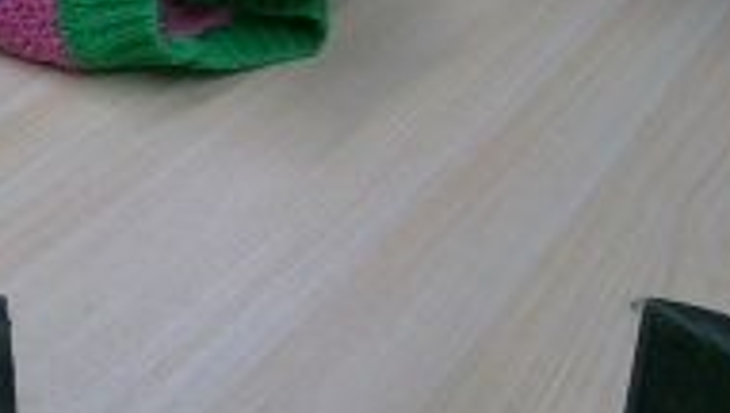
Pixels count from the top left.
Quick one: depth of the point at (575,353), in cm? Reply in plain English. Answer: The point at (575,353) is at a depth of 18.3 cm.
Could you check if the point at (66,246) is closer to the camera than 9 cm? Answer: No.
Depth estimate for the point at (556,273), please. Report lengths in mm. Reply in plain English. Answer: The camera sees the point at (556,273) at a depth of 198 mm.
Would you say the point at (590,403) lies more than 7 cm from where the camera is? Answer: Yes.
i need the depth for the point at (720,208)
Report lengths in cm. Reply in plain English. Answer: Along the camera's viewing axis, the point at (720,208) is 22.8 cm out.
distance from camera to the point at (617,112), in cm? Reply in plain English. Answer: Measured from the camera, the point at (617,112) is 24.6 cm away.
